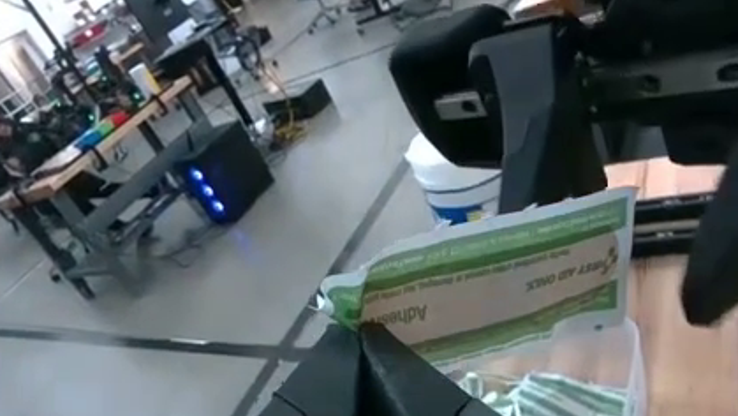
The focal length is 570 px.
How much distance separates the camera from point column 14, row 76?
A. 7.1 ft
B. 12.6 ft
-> B.
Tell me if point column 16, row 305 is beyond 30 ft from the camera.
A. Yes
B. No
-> B.
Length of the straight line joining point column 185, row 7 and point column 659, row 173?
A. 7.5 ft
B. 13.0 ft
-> B.
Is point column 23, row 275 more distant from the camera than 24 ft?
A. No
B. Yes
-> A.
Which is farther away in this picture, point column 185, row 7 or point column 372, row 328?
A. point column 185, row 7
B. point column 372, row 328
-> A.
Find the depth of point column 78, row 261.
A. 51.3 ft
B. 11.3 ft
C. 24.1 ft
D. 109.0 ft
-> B.
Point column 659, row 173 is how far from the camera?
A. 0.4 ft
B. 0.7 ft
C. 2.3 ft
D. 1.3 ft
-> C.
